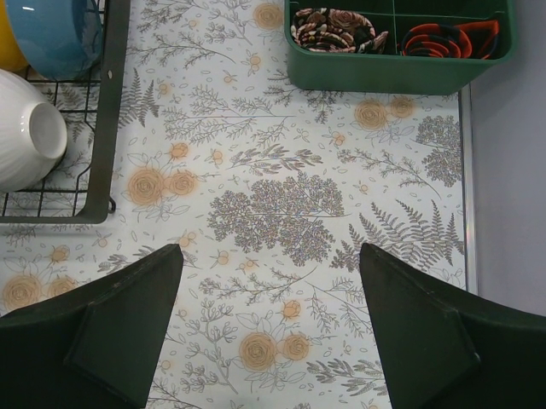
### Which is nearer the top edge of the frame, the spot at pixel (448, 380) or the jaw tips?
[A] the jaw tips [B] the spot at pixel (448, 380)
[A]

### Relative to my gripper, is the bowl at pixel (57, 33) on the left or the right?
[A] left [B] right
[A]

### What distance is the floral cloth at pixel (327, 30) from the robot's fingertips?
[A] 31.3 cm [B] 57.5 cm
[A]

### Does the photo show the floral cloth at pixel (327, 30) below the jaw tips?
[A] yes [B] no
[B]

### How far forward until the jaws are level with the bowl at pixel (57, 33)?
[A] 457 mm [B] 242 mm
[B]

